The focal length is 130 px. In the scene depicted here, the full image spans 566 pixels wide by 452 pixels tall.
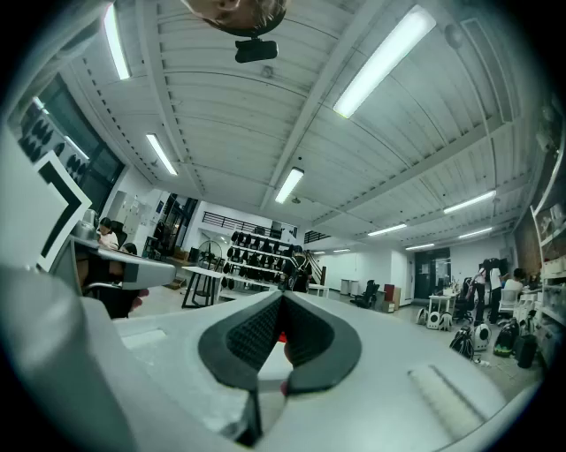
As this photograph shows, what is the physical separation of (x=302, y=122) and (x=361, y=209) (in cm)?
272.1

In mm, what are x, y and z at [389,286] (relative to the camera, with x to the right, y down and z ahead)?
(3972, 2242, 3917)

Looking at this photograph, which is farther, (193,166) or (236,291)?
(236,291)

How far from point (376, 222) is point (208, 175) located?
493.5 cm

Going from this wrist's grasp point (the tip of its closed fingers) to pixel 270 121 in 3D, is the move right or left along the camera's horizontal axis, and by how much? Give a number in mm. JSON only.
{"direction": "left", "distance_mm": 155}

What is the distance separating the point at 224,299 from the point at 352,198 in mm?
4005

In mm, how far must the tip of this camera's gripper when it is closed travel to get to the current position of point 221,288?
3792

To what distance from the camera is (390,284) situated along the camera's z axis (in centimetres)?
390.9

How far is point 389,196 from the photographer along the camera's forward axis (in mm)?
2404

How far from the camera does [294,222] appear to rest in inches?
175.22

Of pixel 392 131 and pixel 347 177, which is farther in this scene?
pixel 347 177

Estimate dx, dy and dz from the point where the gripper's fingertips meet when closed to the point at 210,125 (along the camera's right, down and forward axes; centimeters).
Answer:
(-110.2, -161.9, 154.2)

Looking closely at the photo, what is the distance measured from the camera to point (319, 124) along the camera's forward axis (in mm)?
1461

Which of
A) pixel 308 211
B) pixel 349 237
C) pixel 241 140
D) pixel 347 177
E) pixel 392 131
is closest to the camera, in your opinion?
pixel 392 131

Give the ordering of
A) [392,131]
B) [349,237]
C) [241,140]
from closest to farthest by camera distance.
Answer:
1. [392,131]
2. [241,140]
3. [349,237]

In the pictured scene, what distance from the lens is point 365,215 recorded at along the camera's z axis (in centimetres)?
341.9

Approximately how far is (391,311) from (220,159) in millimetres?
6610

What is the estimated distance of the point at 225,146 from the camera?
2.075 m

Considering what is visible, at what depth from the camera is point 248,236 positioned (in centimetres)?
344.4

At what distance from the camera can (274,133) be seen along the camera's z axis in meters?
1.722

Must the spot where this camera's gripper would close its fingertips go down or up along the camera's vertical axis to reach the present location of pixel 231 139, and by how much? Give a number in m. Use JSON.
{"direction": "up", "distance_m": 1.488}

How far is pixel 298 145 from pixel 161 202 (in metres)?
5.296

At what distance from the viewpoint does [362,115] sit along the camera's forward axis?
3.903 feet

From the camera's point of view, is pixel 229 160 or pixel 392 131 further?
pixel 229 160

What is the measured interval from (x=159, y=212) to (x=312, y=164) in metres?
5.588

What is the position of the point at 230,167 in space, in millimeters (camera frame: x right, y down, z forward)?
(-1099, -1251, 2604)

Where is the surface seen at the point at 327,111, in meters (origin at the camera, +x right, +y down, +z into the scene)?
(0.549, -1.386, 1.278)
